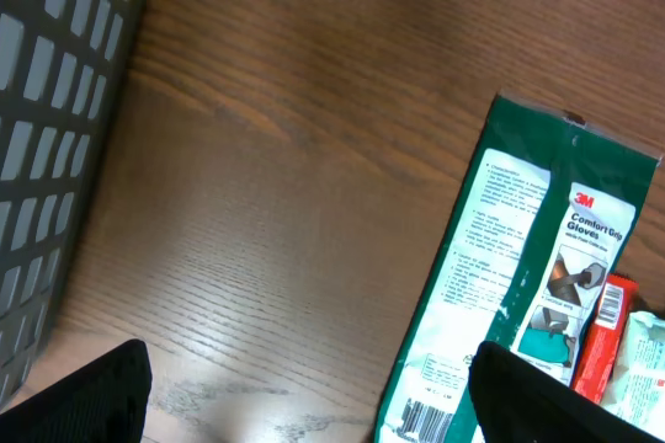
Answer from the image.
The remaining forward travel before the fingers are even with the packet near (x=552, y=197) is 19.8 cm.
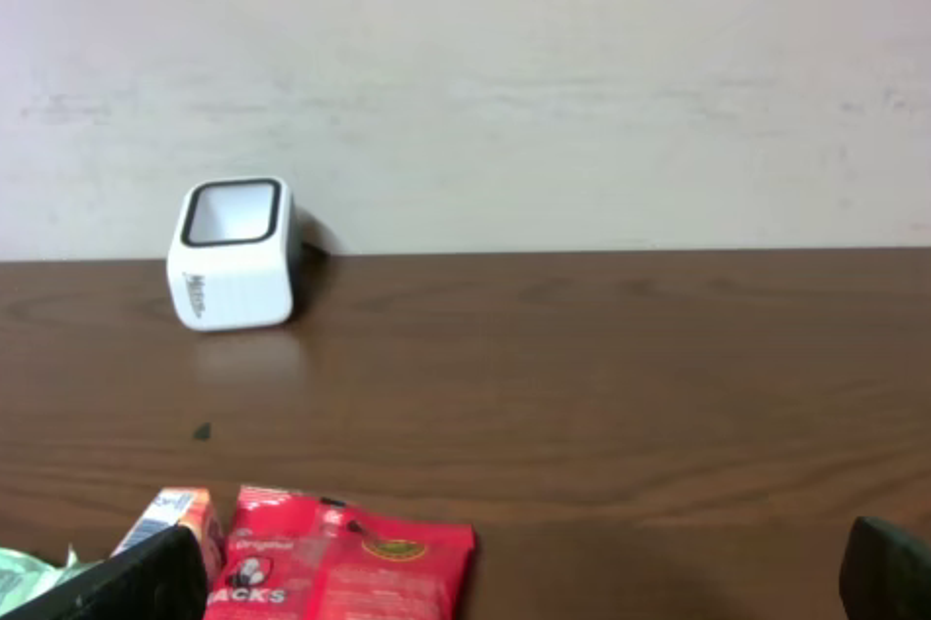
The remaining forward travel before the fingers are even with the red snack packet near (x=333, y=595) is 10.8 cm.
